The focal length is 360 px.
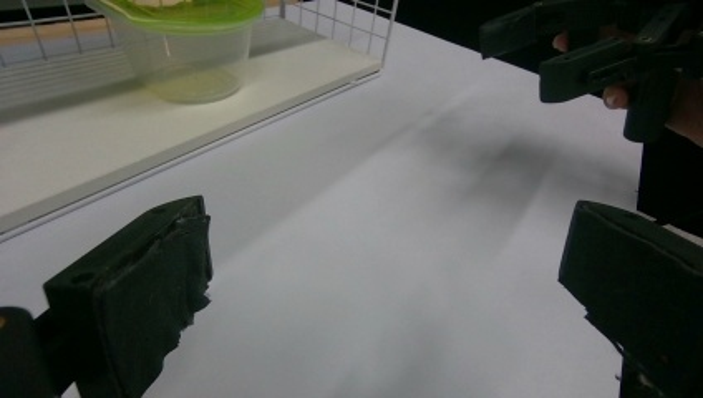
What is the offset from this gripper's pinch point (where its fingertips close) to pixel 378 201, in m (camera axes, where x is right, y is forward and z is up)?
(0.009, 0.128, 0.006)

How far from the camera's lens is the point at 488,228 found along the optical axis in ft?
0.787

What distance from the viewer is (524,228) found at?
0.807 ft

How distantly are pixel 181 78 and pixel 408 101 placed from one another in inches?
8.26

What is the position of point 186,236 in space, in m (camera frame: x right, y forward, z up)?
(-0.033, 0.071, -0.007)

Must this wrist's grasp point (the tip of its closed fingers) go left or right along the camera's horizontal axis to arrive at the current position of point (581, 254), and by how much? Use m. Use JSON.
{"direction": "right", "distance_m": 0.044}

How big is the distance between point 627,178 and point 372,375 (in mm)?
304

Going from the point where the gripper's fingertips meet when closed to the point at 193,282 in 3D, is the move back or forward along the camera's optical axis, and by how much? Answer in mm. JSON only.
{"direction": "back", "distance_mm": 40}

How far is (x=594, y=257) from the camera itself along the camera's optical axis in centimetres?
8.0

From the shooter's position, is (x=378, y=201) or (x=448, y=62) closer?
(x=378, y=201)

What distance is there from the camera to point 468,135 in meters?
0.332

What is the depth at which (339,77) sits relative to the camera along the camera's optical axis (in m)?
0.346

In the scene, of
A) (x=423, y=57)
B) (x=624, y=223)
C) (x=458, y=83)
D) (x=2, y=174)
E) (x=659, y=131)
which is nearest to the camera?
(x=624, y=223)

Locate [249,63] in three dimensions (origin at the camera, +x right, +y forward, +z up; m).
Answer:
(-0.095, 0.333, 0.126)

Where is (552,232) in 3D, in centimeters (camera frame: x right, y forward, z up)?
(13.9, 24.7, -2.3)

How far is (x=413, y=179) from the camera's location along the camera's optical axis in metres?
0.266

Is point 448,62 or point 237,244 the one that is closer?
point 237,244

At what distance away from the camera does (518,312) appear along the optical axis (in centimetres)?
19.2

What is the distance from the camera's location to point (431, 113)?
353mm

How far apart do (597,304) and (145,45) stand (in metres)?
0.278

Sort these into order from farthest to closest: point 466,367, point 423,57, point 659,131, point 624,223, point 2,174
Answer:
point 423,57, point 659,131, point 2,174, point 466,367, point 624,223

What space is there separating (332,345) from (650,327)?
4.80 inches

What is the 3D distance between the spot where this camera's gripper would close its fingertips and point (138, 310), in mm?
71

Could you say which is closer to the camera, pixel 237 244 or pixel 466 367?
pixel 466 367

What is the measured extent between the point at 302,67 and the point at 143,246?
0.319 metres

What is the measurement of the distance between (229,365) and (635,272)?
0.143m

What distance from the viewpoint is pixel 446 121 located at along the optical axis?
344mm
